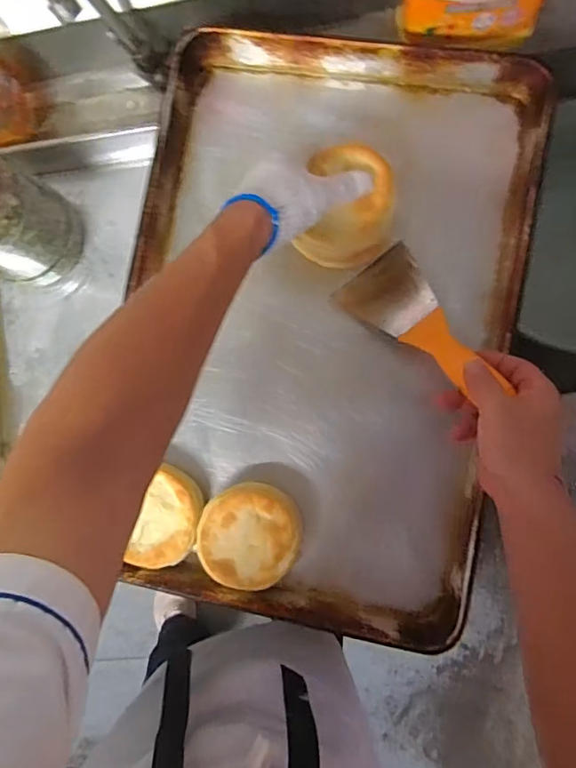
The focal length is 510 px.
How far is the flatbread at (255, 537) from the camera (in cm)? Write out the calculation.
Opposite edges: (249, 482), (249, 592)
Actual size ≈ 11.6 cm
Size in the image = 592 - 482 = 110 px
Depth = focal length × actual size / size in the image = 510 × 11.6 / 110 = 53.8 cm
